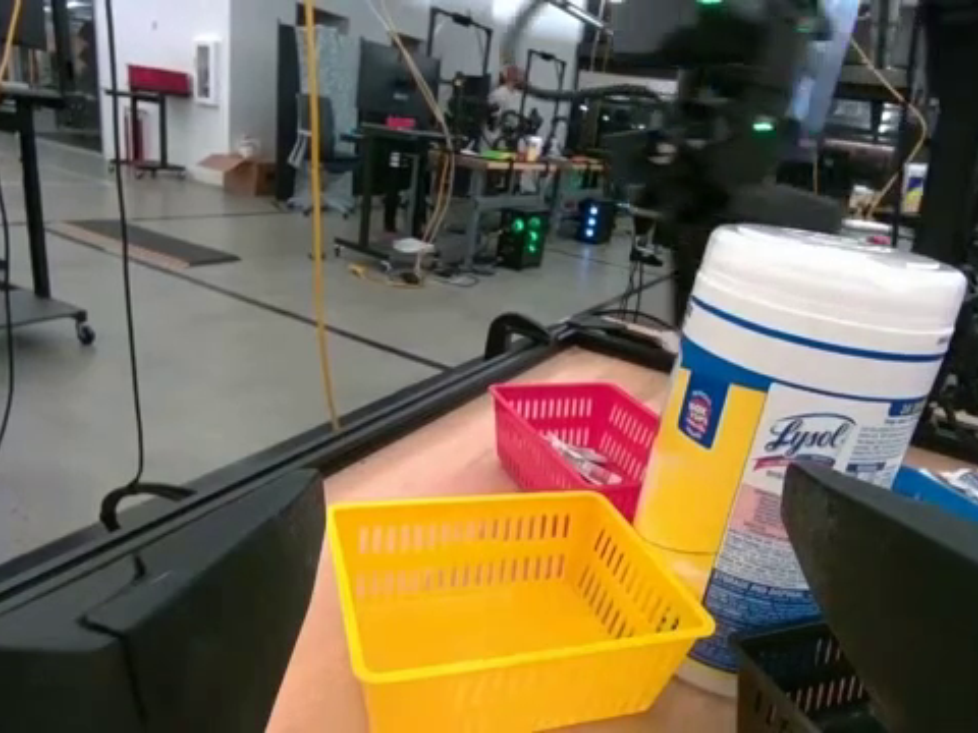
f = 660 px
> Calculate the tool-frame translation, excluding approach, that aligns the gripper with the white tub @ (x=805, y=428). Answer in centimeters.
11.1 cm to the right, then 5.0 cm down
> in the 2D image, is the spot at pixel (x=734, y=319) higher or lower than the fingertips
higher
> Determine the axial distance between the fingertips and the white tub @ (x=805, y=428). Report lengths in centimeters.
~13.3 cm
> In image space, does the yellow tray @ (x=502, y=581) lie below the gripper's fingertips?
yes
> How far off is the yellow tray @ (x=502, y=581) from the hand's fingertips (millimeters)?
~259 mm
